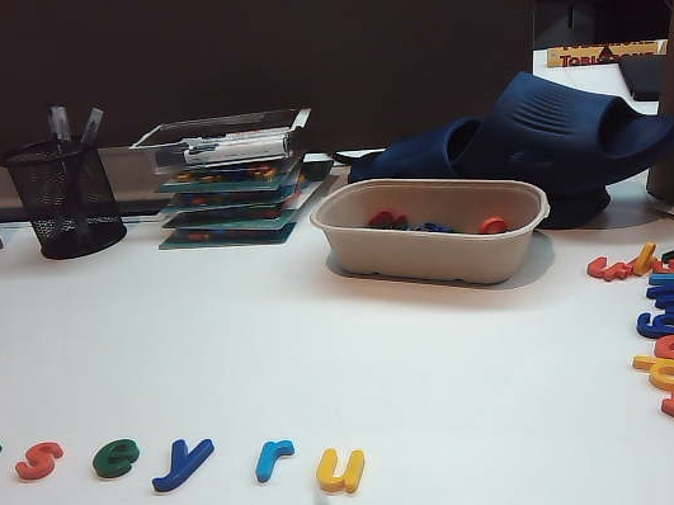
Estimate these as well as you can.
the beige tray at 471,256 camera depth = 42.7 cm
